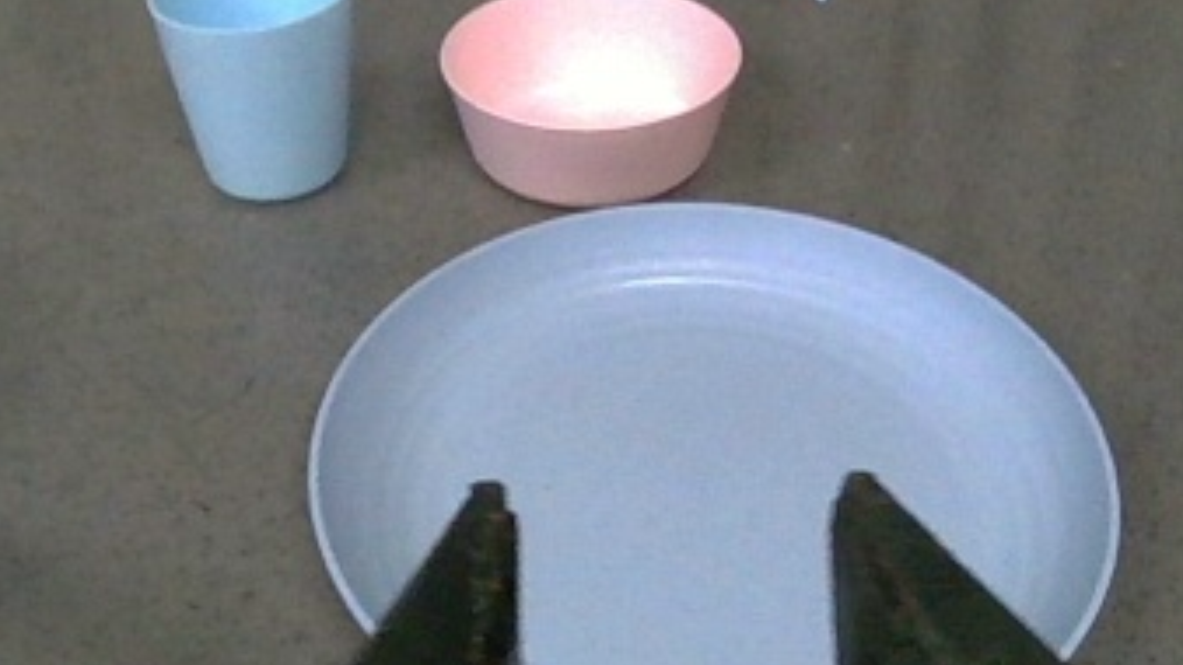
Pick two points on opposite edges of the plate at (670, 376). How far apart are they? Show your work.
Physical size ≈ 21.4 cm
Opposite edges: (313, 500), (1118, 500)
Size in pixels = 1118 - 313 = 805 px
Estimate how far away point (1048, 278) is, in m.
0.499
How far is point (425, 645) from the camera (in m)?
0.079
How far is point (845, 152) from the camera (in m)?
0.570
